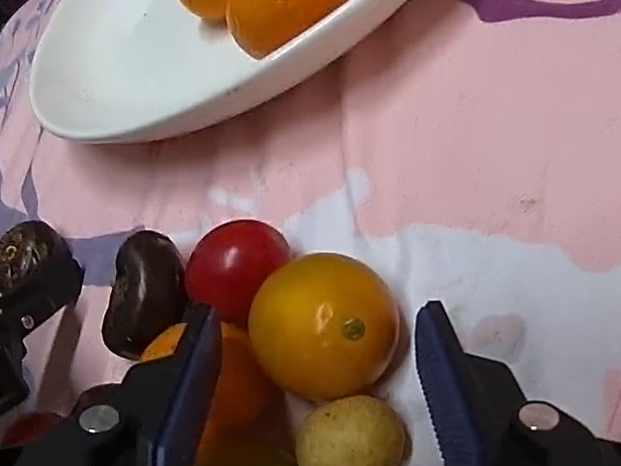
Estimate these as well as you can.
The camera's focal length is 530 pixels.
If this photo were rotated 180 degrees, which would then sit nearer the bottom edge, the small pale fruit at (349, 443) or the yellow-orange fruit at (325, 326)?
The yellow-orange fruit
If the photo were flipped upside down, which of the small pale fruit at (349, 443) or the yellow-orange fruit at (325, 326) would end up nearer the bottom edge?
The yellow-orange fruit
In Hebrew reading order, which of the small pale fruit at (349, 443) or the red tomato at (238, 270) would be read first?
The small pale fruit
